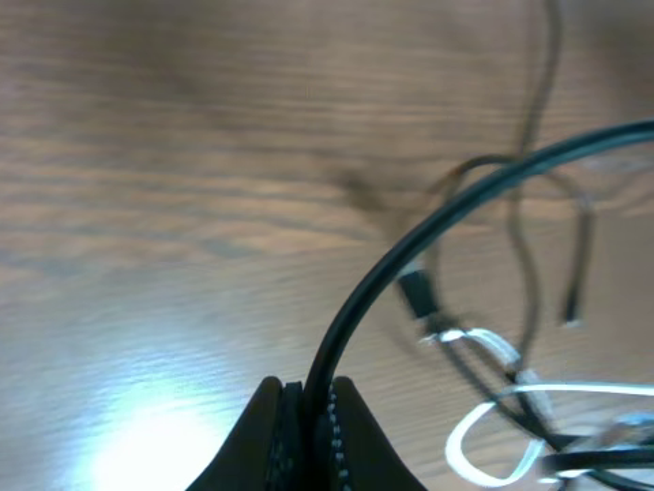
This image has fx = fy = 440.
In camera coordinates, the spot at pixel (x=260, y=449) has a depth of 0.064 m.
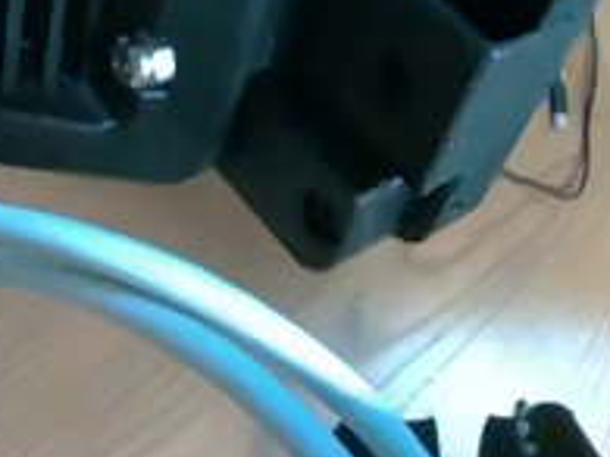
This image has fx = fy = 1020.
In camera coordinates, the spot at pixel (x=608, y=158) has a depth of 0.889 m.
